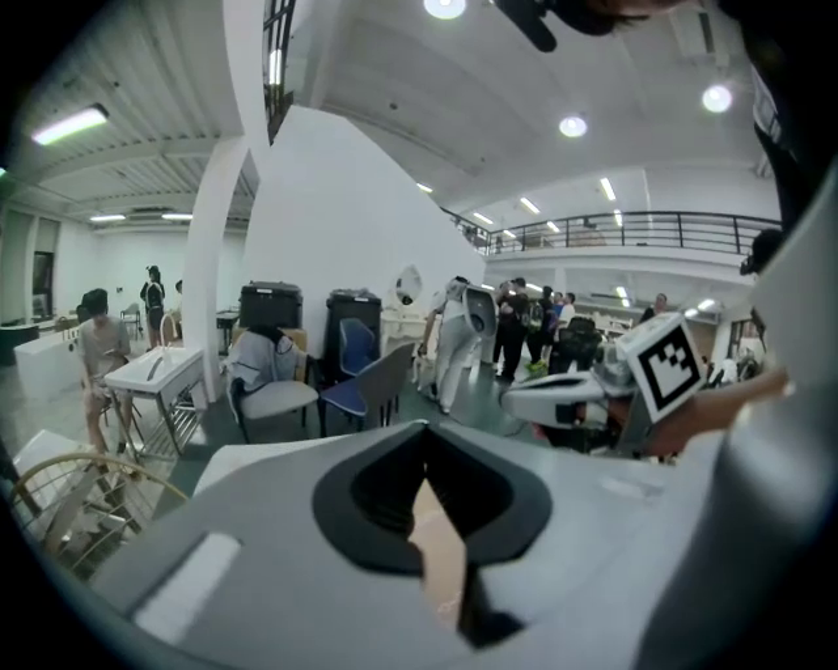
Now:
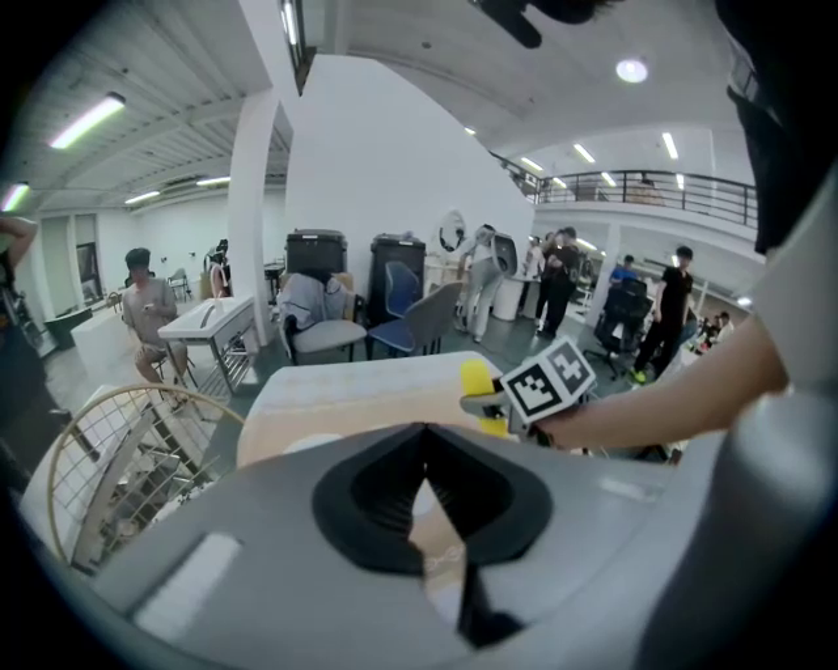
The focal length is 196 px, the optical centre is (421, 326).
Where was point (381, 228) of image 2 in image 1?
[337, 284]
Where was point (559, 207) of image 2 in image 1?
[508, 257]
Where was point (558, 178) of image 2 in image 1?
[507, 230]
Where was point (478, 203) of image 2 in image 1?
[431, 258]
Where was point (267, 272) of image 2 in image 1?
[220, 321]
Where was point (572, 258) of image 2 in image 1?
[523, 304]
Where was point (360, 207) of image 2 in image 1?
[319, 261]
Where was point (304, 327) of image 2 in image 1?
[252, 389]
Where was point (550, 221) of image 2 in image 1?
[500, 271]
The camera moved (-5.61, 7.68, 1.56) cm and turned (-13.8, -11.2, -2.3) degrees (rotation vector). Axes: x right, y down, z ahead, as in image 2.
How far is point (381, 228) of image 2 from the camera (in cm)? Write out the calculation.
Same point in image 1: (337, 284)
Lens distortion: small
Corrected for the turn = (337, 284) rotated by (13.8, 11.2, 2.3) degrees = (377, 233)
Shift in y = 233 − 228 = 5 px, too small to triangulate
Estimated depth ≈ 243.3 cm
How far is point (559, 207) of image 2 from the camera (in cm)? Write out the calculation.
Same point in image 1: (508, 257)
Lens distortion: too large to triangulate
Estimated depth ≈ 406.7 cm
